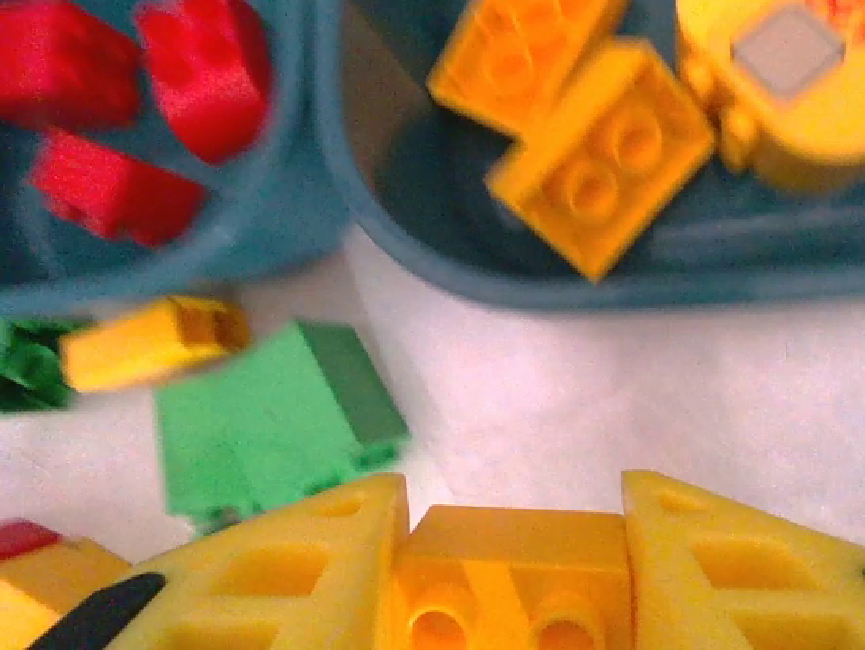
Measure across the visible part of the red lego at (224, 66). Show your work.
Actual size ≈ 3.6 cm
Edge pixels: (154, 87), (268, 54)
Size in pixels = sqrt((268 - 154)^2 + (87 - 54)^2) = 119 px
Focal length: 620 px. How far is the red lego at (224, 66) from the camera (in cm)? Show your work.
Depth = focal length * actual size / size in pixels = 620 * 3.6 / 119 = 18.8 cm
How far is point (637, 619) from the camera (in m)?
0.074
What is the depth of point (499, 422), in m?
0.175
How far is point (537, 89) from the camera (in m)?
0.161
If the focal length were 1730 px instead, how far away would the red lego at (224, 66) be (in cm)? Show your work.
Depth = focal length * actual size / size in pixels = 1730 * 3.6 / 119 = 52.3 cm
